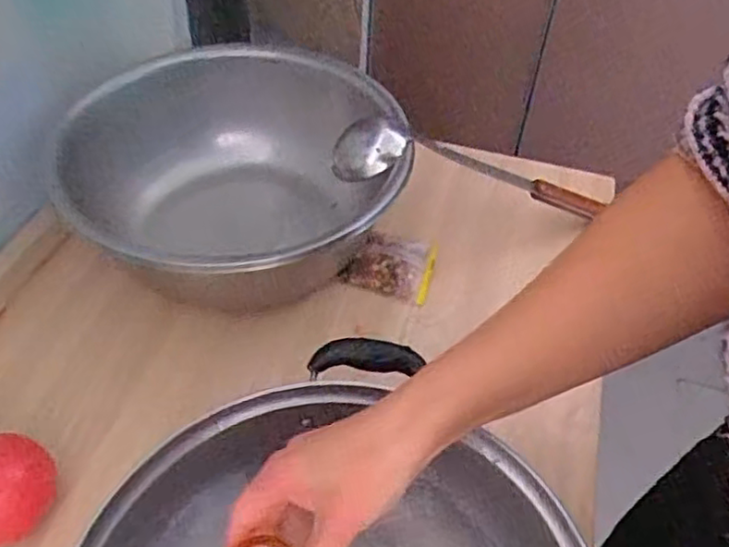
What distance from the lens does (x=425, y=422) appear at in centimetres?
32.7

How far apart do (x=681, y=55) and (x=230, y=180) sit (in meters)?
1.269

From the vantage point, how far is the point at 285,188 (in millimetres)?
642

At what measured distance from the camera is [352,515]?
0.328 metres

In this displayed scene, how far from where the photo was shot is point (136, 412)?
49.8 centimetres

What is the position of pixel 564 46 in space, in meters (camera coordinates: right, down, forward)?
(0.437, -0.496, 1.454)

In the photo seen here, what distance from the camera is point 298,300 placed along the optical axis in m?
0.550

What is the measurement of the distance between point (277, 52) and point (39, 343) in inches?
12.78

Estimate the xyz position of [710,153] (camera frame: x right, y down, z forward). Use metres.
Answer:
(0.154, -0.053, 0.297)

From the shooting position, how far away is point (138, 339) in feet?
1.678

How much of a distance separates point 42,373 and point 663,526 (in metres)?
0.488

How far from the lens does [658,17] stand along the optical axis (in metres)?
1.439

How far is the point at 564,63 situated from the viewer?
4.867ft

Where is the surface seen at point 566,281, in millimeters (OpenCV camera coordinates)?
(100, 4, 330)

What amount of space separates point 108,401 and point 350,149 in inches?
10.74

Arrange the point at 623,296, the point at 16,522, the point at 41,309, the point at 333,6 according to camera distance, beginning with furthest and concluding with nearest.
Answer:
the point at 333,6 → the point at 41,309 → the point at 16,522 → the point at 623,296

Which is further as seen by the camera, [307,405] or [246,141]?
[246,141]

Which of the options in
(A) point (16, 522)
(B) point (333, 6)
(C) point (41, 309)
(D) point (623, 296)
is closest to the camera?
(D) point (623, 296)

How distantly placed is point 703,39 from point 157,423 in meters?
1.483

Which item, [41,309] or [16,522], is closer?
[16,522]

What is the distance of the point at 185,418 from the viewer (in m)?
0.511

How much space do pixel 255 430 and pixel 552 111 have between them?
1.344 meters

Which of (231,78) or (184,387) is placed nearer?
(184,387)
